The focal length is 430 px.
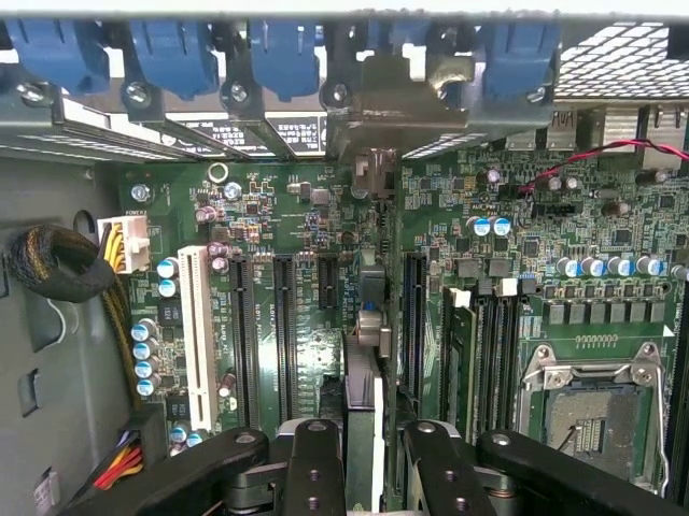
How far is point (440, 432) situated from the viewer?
4.04 inches

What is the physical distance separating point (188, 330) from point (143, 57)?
0.143 meters

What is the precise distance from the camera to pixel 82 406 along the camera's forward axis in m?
0.176

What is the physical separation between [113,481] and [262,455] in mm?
120

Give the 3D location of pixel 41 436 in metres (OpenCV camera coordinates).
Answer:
(-0.109, 0.063, 0.151)

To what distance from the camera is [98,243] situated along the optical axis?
0.187m

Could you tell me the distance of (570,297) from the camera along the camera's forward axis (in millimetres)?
210

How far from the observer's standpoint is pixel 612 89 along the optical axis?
148 mm

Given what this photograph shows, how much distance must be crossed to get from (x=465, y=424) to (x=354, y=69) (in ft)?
0.585

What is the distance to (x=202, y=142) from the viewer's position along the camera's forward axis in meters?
0.132

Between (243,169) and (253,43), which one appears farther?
(243,169)

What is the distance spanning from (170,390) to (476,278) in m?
0.160

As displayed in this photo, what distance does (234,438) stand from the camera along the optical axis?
9.7 cm

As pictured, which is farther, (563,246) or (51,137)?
(563,246)

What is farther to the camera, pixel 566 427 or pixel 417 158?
pixel 566 427

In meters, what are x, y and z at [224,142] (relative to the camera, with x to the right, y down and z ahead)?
(-0.039, -0.040, 0.140)

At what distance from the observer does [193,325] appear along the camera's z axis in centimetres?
19.4

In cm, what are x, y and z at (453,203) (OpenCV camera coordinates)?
(5.2, -2.8, 20.1)

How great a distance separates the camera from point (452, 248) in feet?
0.671

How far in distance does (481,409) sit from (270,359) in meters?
0.110

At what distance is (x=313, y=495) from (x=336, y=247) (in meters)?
0.135

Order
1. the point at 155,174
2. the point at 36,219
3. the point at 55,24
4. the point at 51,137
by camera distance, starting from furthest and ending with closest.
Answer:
the point at 155,174 → the point at 36,219 → the point at 51,137 → the point at 55,24

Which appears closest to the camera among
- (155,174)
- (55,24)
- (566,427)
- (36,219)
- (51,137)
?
(55,24)
